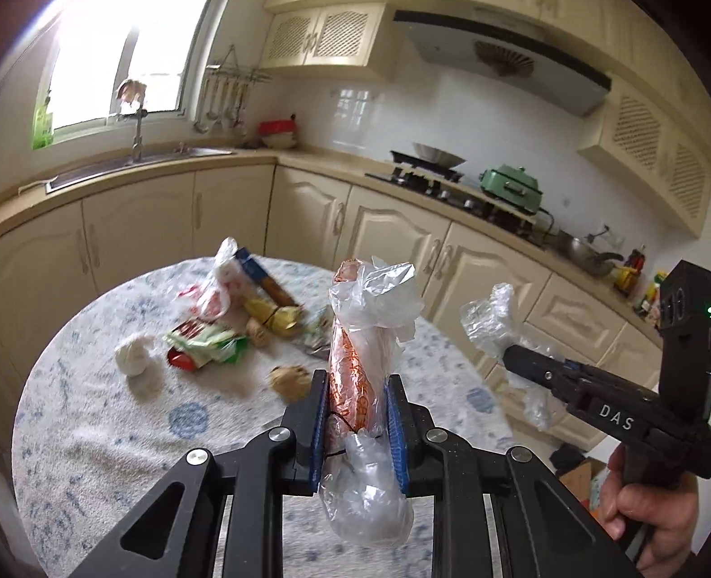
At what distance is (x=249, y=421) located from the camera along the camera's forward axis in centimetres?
21.7

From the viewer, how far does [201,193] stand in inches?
35.04

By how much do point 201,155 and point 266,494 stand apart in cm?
120.5

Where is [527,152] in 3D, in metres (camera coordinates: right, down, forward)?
(0.887, -0.732, 1.151)

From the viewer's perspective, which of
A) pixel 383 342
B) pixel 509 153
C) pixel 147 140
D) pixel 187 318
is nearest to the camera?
pixel 383 342

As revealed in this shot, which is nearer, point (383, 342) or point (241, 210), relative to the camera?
point (383, 342)

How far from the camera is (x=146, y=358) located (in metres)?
0.223

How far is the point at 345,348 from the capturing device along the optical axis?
0.376 feet

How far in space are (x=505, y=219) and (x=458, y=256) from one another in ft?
1.217

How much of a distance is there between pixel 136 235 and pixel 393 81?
150.3cm

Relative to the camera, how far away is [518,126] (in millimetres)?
1114

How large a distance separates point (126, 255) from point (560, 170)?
1.928 m

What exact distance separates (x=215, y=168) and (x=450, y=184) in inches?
34.92

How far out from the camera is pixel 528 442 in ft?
3.494

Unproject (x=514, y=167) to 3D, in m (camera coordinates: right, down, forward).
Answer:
(0.829, -0.656, 1.213)

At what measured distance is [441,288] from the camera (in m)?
1.057

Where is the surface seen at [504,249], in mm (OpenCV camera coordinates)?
(520, -146, 889)

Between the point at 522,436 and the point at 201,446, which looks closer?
the point at 201,446

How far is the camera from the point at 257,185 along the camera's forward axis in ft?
3.711

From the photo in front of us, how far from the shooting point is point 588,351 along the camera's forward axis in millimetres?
834

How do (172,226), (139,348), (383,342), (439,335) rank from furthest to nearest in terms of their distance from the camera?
(172,226)
(439,335)
(139,348)
(383,342)

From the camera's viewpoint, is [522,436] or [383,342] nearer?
[383,342]

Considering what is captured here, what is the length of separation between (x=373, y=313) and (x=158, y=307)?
32.7 cm
